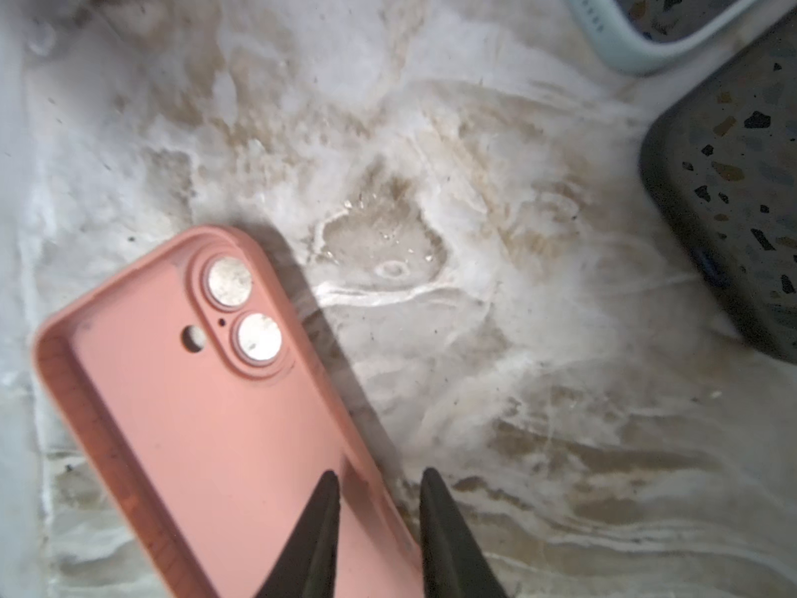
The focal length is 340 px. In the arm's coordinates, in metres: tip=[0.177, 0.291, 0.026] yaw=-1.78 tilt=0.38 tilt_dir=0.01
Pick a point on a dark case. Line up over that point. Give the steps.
Dark case: at (762, 207)
Spot straight below the gripper: (378, 475)
Offset right in the picture ≈ 0.093 m
Offset up in the picture ≈ 0.071 m
Picture right, in the arm's axes = (cos(yaw), sin(yaw)) = (cos(-1.78), sin(-1.78)) = (-0.208, -0.978)
Picture up, in the arm's axes = (-sin(yaw), cos(yaw)) = (0.978, -0.208)
Move = offset right × picture right + offset up × picture up = 0.093 × (-0.208, -0.978) + 0.071 × (0.978, -0.208) = (0.050, -0.106) m
Target = tip + move = (0.177, 0.291) + (0.050, -0.106) = (0.227, 0.185) m
Length of the move = √(0.050² + (-0.106)²) = 0.117 m
Already lined up (within 0.02 m)? 0.117 ≥ 0.02, so no
